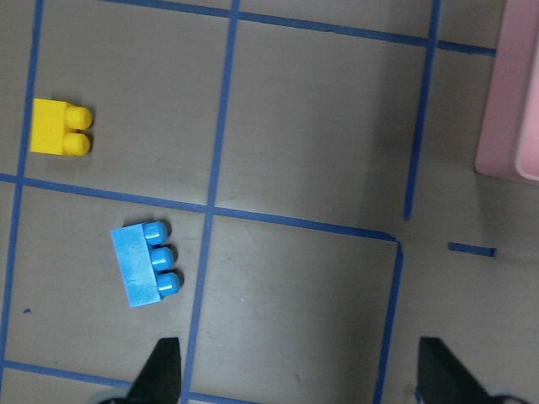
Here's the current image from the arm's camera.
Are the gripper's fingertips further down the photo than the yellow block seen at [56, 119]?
yes

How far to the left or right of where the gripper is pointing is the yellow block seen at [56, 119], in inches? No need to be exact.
left by 10 in

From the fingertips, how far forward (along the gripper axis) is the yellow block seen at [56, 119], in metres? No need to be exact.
~0.31 m

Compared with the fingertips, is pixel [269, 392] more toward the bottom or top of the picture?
bottom

